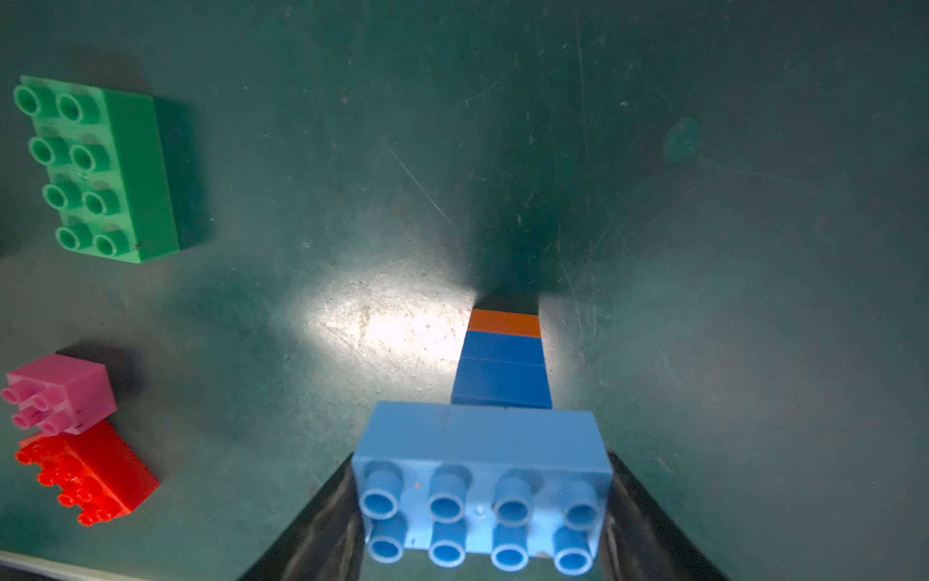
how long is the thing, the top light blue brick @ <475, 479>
6.0cm
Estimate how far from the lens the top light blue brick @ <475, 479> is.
7.7cm
